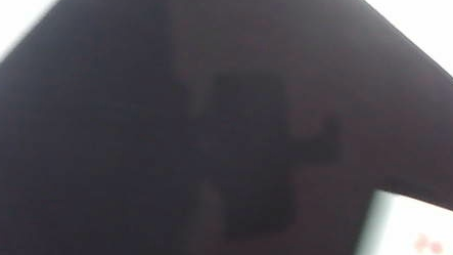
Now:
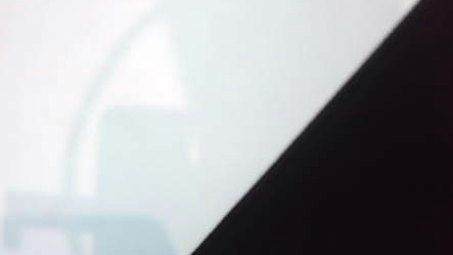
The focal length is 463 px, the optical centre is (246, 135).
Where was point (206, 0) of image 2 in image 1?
out of view
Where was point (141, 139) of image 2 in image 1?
out of view
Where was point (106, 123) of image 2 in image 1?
out of view
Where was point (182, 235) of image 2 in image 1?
out of view
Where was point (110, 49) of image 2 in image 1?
out of view
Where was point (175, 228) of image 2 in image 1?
out of view
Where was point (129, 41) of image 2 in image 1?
out of view
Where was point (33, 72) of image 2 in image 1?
out of view
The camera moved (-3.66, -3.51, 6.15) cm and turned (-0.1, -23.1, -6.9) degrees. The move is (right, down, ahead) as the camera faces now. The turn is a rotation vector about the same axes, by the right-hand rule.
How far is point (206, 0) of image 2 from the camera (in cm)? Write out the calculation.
Match in image 1: out of view, so can't triangulate
Depth by eye ≈ 14.3 cm
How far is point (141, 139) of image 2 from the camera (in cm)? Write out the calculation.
Match in image 1: out of view, so can't triangulate
Depth by eye ≈ 14.7 cm
